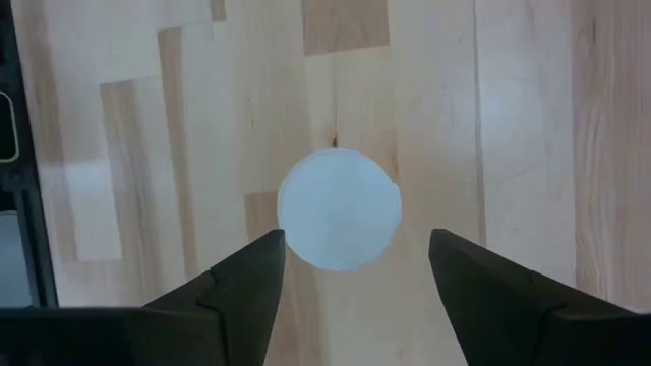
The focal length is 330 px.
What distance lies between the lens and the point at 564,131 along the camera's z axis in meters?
0.16

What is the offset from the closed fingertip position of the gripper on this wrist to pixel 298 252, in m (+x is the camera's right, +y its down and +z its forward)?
(-0.021, 0.006, 0.012)

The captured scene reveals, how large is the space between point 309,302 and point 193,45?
6.48 inches

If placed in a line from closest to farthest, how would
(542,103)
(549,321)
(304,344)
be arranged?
(549,321)
(542,103)
(304,344)

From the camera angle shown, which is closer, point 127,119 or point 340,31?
point 340,31

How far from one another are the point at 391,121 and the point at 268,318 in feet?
0.41

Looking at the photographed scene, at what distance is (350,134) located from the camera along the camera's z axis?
18.1 centimetres

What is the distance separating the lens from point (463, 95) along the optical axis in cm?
17.0

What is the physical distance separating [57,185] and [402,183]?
0.721 feet

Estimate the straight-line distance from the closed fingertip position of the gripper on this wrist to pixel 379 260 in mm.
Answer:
81

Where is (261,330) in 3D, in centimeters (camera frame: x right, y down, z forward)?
(-1.6, 3.6, 8.2)

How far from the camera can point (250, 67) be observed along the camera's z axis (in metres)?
0.19

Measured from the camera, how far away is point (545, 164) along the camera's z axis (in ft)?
0.55

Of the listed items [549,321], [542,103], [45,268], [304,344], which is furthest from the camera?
[45,268]

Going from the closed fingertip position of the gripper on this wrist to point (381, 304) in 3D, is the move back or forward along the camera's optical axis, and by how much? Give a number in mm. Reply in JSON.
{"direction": "forward", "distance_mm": 77}

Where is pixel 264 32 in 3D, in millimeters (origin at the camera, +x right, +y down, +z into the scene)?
(-35, -85, 183)

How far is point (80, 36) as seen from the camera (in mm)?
201

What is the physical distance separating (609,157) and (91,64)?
29.5 cm

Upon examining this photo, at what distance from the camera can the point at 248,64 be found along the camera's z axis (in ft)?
0.61

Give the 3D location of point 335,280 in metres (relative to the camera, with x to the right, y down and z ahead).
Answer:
(0.005, 0.055, 0.189)

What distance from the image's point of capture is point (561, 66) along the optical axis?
6.34 inches

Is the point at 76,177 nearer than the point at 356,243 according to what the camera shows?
No

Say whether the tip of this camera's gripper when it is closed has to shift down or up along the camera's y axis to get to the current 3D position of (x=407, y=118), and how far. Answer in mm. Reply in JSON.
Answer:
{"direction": "up", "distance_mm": 54}

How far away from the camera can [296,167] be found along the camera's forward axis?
0.12m

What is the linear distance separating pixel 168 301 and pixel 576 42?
202 mm

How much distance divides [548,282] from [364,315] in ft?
0.44

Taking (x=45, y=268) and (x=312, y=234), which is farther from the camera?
(x=45, y=268)
